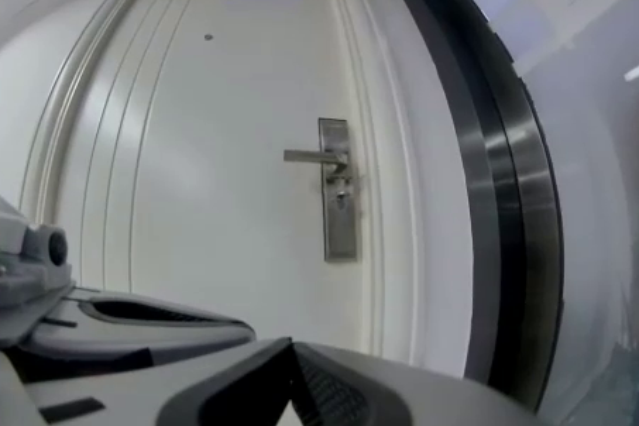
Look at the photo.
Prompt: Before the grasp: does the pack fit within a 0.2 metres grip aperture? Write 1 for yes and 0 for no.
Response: Not in frame

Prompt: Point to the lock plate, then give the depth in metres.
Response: 335,206, 0.439 metres

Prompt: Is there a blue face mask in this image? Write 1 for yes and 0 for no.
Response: 0

